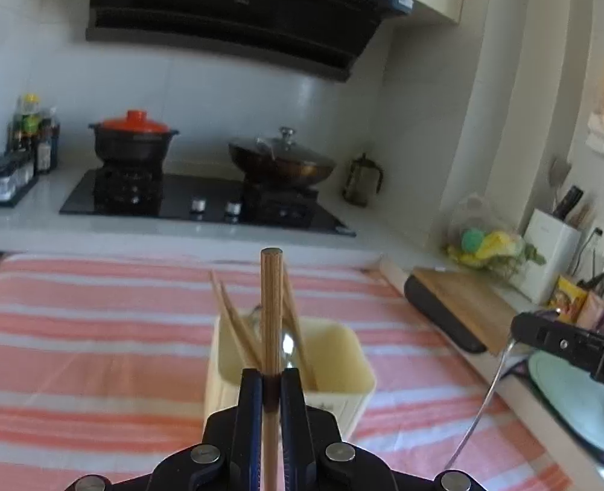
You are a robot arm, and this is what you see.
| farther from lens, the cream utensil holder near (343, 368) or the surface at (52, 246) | surface at (52, 246) |
